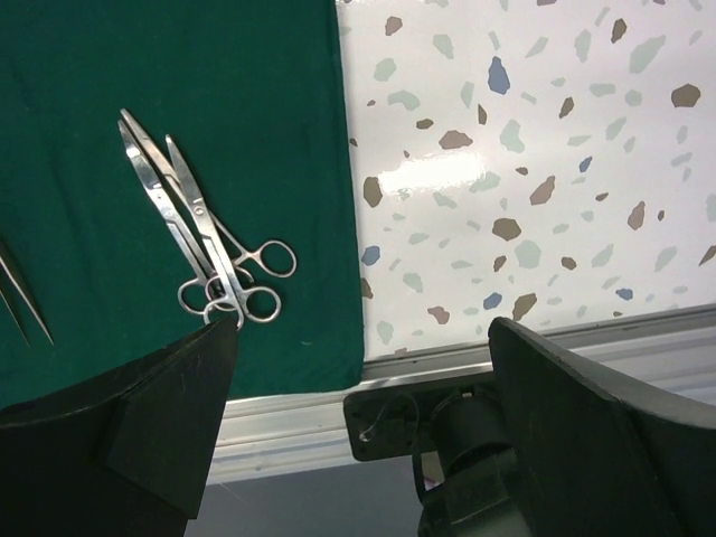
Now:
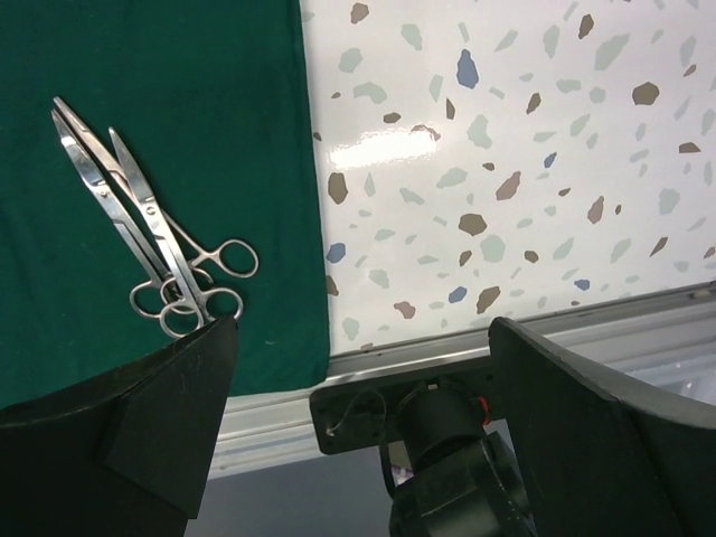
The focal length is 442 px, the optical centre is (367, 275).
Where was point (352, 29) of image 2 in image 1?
[387, 41]
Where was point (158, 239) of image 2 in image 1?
[205, 239]
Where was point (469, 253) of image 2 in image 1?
[503, 258]
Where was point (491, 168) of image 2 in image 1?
[525, 172]
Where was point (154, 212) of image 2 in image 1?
[203, 213]
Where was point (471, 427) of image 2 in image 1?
[504, 436]
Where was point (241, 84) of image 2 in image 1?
[283, 94]
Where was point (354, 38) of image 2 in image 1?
[388, 49]
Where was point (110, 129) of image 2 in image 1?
[167, 137]
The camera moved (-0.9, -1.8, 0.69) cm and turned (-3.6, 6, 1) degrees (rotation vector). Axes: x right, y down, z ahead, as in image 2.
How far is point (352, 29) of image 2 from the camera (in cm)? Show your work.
Match in image 1: (387, 41)
Lens distortion: small
Without the rotation = (387, 41) rotated by (3.6, -6, -1) degrees = (336, 4)
Shift in y = 4 - 29 = -25 px
Pixels from centre = 4 - 275 = -271 px
Depth = (focal length · move down - pixels from centre · move ahead) / shift = (442 · (-1.8) - (-271) · 0.69) / (-25) = (-795.6 - (-186.99)) / (-25) = -608.61 / (-25) = 24.3 cm
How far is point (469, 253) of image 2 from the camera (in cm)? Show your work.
Match in image 1: (503, 258)
Lens distortion: small
Without the rotation = (503, 258) rotated by (3.6, -6, -1) degrees = (454, 229)
Shift in y = 229 - 253 = -24 px
Pixels from centre = 229 - 275 = -46 px
Depth = (focal length · move down - pixels from centre · move ahead) / shift = (442 · (-1.8) - (-46) · 0.69) / (-24) = (-795.6 - (-31.74)) / (-24) = -763.86 / (-24) = 31.8 cm
